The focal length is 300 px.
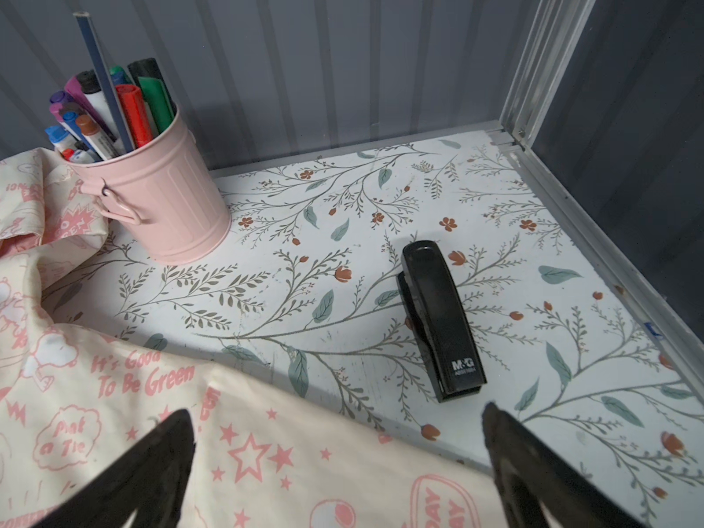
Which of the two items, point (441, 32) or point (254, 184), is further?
point (254, 184)

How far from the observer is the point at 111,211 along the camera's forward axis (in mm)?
242

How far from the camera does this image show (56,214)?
1.035 ft

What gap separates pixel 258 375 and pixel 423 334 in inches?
5.18

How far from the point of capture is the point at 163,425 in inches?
3.21

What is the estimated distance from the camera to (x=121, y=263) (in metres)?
0.303

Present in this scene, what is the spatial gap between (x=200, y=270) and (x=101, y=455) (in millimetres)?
150

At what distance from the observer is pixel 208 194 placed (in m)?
0.279

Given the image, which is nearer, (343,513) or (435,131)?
(343,513)

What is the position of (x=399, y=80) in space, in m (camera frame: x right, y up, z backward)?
(0.054, 0.197, -0.339)

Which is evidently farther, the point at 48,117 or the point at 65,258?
the point at 48,117

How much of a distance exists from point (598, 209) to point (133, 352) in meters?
0.479

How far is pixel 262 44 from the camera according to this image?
29.7 cm

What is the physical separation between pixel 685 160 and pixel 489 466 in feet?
0.976

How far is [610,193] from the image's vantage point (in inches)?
12.86

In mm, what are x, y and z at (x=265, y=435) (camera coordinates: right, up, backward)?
(-58, -107, -198)

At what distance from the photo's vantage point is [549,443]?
19.3 cm

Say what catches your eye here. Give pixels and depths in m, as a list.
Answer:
- black stapler (439, 320): 0.204 m
